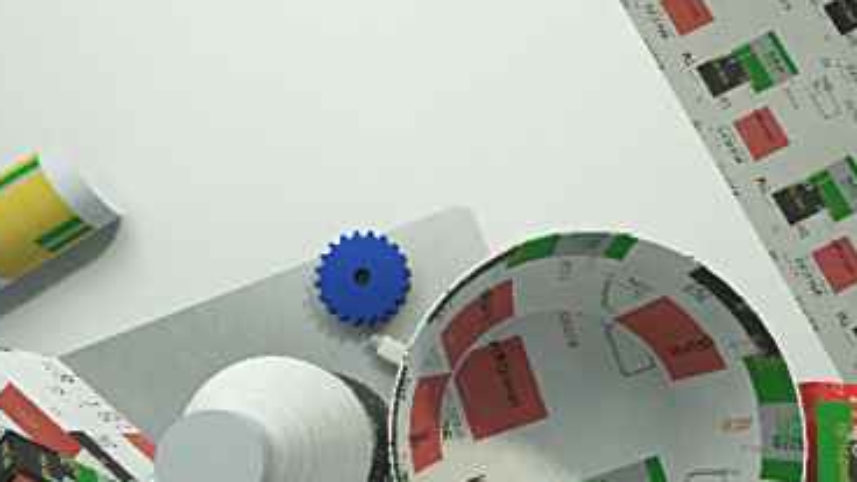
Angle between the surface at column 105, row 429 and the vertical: 0°
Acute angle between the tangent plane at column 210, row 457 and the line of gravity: 90°
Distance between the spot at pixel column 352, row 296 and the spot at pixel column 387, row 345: 3 centimetres
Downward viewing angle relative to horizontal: 76°
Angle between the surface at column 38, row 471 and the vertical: 1°
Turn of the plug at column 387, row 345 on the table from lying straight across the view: 29°
